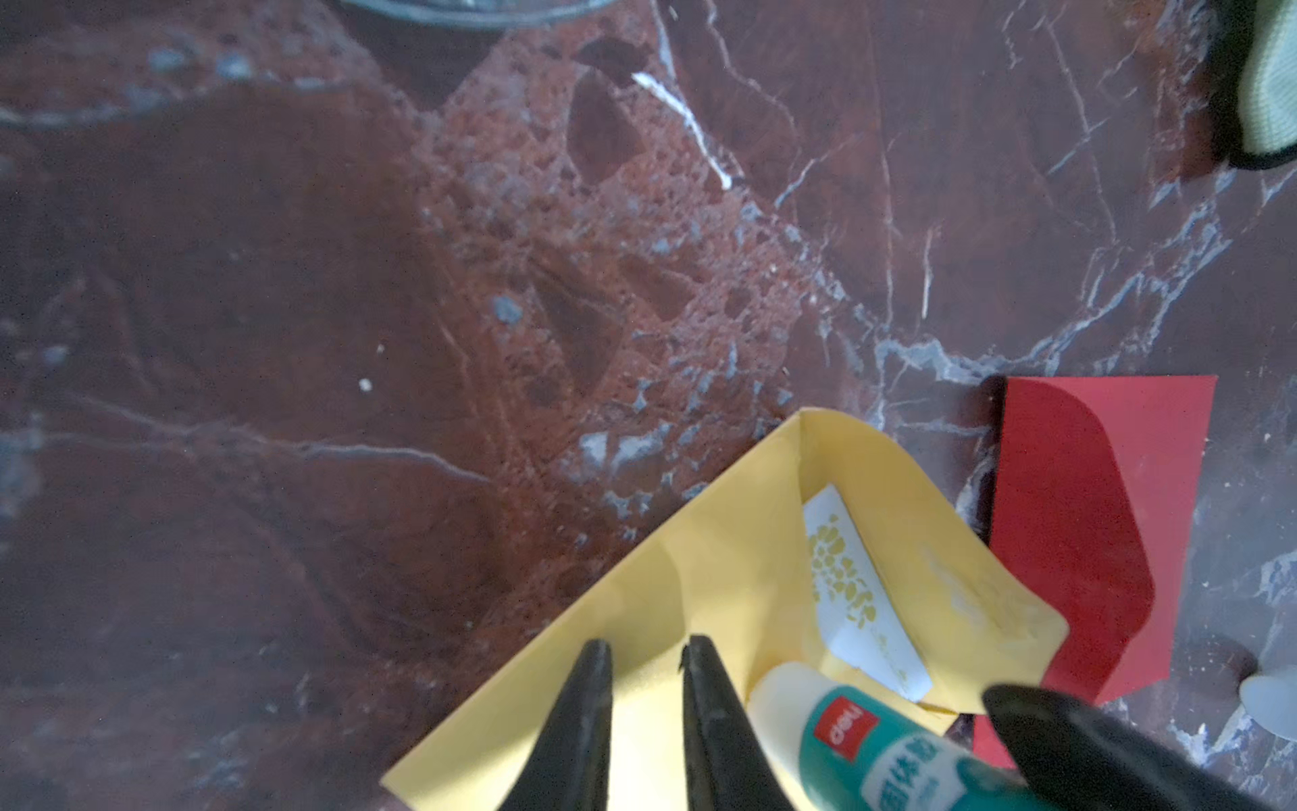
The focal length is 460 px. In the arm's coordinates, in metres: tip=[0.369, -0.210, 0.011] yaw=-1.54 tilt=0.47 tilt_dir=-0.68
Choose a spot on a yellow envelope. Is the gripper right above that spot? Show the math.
Yellow envelope: at (738, 582)
Where the gripper would land: (640, 648)
Gap right in the picture: about 0.023 m
Gap up in the picture: about 0.010 m
Picture right, in the arm's axes = (cos(yaw), sin(yaw)) = (cos(-1.54), sin(-1.54)) = (0.031, -1.000)
Picture up, in the arm's axes = (-sin(yaw), cos(yaw)) = (1.000, 0.031)
Move = gap right * picture right + gap up * picture up = 0.023 * (0.031, -1.000) + 0.010 * (1.000, 0.031) = (0.011, -0.023) m
New position = tip + move = (0.369, -0.210) + (0.011, -0.023) = (0.380, -0.233) m
Length of the move = sqrt(0.011^2 + (-0.023)^2) = 0.025 m
Lined up (within 0.02 m)? 0.025 >= 0.02, so no
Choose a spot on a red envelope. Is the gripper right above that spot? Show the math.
Red envelope: at (1096, 518)
Where the gripper would land: (640, 648)
Gap right in the picture: about 0.122 m
Gap up in the picture: about 0.018 m
Picture right, in the arm's axes = (cos(yaw), sin(yaw)) = (cos(-1.54), sin(-1.54)) = (0.031, -1.000)
Picture up, in the arm's axes = (-sin(yaw), cos(yaw)) = (1.000, 0.031)
Move = gap right * picture right + gap up * picture up = 0.122 * (0.031, -1.000) + 0.018 * (1.000, 0.031) = (0.022, -0.121) m
New position = tip + move = (0.369, -0.210) + (0.022, -0.121) = (0.391, -0.331) m
Length of the move = sqrt(0.022^2 + (-0.121)^2) = 0.123 m
Lined up (within 0.02 m)? 0.123 >= 0.02, so no
